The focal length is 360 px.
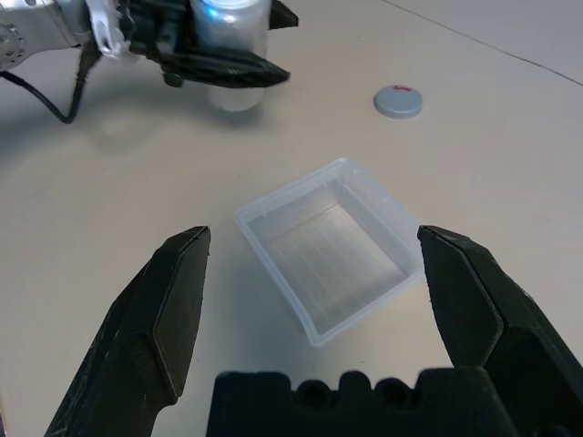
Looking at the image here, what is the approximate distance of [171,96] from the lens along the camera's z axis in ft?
1.406

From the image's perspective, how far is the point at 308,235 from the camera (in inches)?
11.35

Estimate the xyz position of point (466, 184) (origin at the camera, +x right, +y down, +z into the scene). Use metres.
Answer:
(0.156, -0.030, 0.308)

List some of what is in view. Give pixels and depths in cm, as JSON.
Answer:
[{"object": "box", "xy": [332, 246], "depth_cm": 28.2}, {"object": "grey cap", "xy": [398, 100], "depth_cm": 37.8}]

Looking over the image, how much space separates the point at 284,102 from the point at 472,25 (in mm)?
299

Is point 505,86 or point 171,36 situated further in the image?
point 505,86

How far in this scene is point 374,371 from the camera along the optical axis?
220mm

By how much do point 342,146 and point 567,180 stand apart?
0.635 ft

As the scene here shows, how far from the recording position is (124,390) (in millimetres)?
69

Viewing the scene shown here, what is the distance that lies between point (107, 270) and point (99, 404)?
0.243 meters

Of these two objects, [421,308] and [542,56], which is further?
[542,56]

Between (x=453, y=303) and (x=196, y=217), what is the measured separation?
0.798 ft

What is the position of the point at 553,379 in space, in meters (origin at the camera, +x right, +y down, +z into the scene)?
(0.050, 0.030, 0.067)

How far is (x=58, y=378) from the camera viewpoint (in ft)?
0.753

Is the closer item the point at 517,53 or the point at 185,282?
the point at 185,282

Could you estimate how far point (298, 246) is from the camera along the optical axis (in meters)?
0.282

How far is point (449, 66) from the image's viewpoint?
42.5cm

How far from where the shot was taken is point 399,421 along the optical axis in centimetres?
5.5
